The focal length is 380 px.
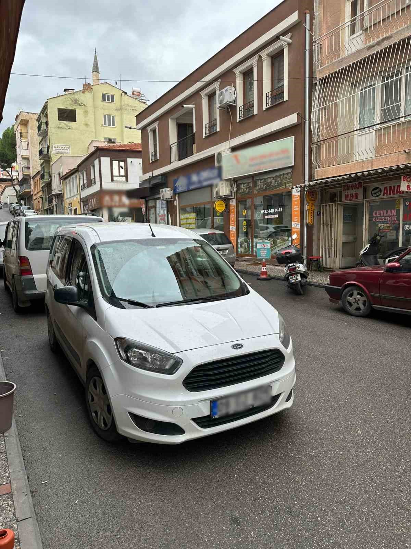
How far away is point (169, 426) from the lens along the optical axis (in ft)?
9.00

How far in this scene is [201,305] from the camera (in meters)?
3.40

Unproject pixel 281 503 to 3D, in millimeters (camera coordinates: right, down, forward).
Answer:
(493, 1488, 2469)

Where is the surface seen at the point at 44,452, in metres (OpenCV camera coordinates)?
(-1.31, 1.45, 3.10)

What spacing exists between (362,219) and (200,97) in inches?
440

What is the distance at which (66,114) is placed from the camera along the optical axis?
153ft

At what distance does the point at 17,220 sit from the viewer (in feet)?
27.2

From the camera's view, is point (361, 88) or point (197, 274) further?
point (361, 88)

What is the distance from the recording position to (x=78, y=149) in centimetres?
4856

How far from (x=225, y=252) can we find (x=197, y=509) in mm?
10990

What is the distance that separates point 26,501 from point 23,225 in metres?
6.28

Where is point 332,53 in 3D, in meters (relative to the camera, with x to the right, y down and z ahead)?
(4.25, -7.39, 12.73)

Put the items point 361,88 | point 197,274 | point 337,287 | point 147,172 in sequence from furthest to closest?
point 147,172 → point 361,88 → point 337,287 → point 197,274

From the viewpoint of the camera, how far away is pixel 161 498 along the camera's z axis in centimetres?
254

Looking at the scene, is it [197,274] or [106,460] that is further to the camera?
[197,274]

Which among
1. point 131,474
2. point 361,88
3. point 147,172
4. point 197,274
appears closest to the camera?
point 131,474

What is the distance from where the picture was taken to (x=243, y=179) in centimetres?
1689

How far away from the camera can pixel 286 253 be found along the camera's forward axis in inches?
378

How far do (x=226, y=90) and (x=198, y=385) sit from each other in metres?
16.4

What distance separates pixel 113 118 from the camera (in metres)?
48.3

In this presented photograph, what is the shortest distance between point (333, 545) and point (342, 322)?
5.17 m

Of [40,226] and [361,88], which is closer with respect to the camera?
[40,226]

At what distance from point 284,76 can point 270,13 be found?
258cm
